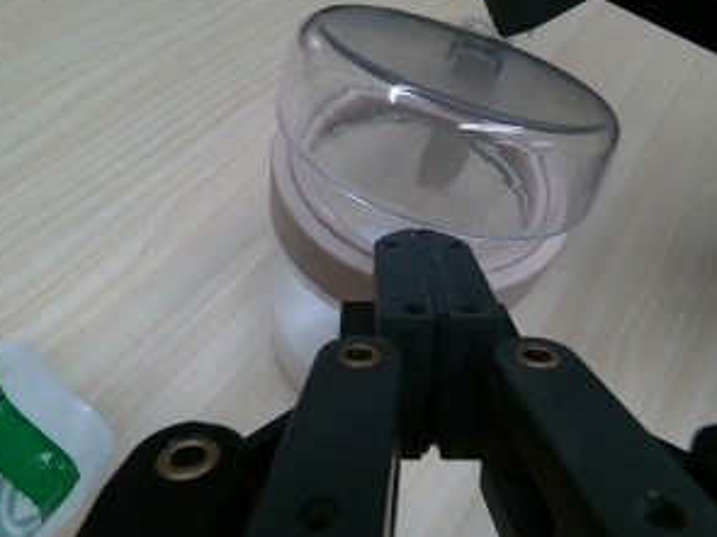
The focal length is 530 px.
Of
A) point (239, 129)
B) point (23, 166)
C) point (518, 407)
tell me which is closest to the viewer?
point (518, 407)

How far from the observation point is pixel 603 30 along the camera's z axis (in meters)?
0.380

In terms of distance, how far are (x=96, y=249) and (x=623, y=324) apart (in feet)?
0.751

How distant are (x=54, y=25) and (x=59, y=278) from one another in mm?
169

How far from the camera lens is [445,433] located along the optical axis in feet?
0.272

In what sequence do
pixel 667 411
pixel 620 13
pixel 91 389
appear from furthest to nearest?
1. pixel 620 13
2. pixel 667 411
3. pixel 91 389

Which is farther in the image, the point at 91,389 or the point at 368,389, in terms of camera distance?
the point at 91,389

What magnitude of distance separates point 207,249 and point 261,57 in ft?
0.451

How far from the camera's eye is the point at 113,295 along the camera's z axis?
0.208 meters

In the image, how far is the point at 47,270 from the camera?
210mm

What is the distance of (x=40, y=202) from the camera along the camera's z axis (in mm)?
228

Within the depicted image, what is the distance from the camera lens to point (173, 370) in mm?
194

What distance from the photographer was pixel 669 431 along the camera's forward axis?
206 mm

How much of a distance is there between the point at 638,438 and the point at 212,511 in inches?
1.76

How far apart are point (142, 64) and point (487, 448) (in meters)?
0.282

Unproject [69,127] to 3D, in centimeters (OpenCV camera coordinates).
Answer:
(-13.6, -6.6, 25.4)

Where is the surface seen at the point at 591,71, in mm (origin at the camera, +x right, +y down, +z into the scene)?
(156, -132, 346)

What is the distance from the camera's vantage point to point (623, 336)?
0.749ft

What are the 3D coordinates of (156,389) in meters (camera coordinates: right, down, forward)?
(-0.071, 0.043, 0.189)

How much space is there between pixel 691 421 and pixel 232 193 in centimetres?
22.1

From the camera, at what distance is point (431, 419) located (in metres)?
0.086

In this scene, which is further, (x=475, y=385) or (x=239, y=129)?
(x=239, y=129)

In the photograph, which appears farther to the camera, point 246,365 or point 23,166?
point 23,166
